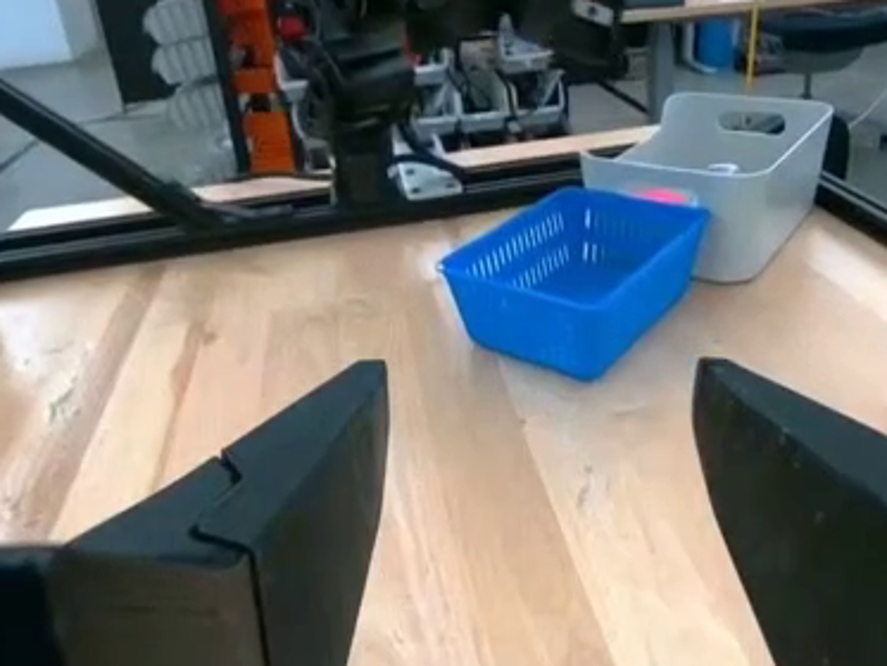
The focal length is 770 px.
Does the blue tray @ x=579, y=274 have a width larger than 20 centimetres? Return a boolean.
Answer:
false
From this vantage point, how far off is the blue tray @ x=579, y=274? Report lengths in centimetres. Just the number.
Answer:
54.7
